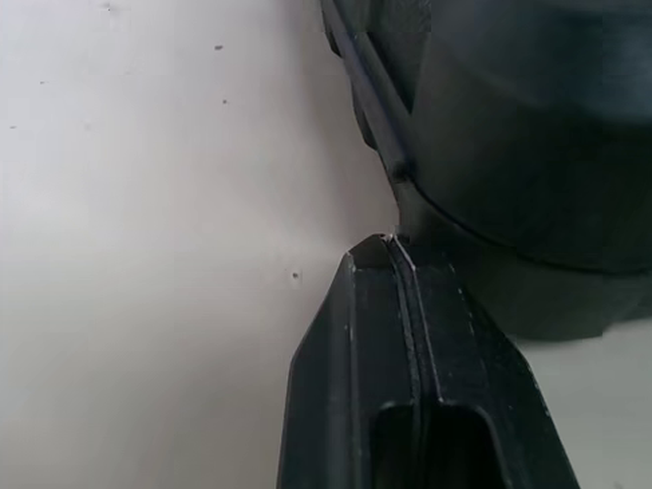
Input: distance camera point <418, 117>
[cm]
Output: 7.9 cm
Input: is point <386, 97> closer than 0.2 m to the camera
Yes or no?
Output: yes
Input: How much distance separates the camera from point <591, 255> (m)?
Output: 0.071 m
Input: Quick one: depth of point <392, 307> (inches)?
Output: 2.7 in
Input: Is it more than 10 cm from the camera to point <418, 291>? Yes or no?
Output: no
